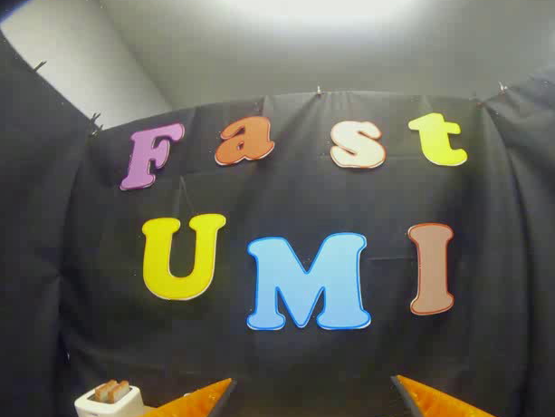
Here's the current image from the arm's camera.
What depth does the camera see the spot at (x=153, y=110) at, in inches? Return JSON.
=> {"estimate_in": 90.6}
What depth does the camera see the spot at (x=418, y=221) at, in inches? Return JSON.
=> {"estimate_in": 32.8}
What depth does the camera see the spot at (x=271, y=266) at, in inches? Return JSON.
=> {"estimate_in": 33.5}
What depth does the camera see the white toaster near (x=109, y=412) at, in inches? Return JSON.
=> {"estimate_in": 16.3}
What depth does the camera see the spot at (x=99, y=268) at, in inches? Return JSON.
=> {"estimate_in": 38.8}
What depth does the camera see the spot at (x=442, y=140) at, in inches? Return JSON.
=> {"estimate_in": 37.0}
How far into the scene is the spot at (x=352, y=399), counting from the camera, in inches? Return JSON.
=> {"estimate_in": 25.8}
